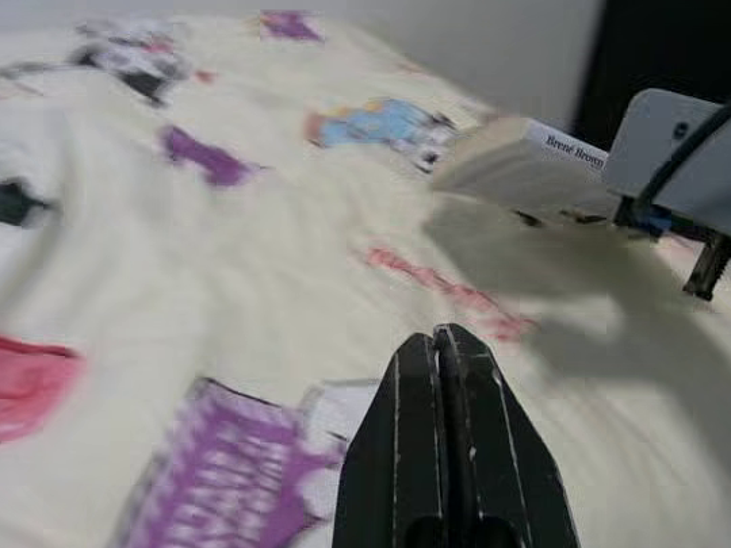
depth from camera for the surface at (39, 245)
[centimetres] About 37.7 cm.
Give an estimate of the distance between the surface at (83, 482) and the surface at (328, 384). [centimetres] About 12.7 cm.
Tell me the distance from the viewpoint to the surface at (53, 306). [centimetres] About 34.5 cm.
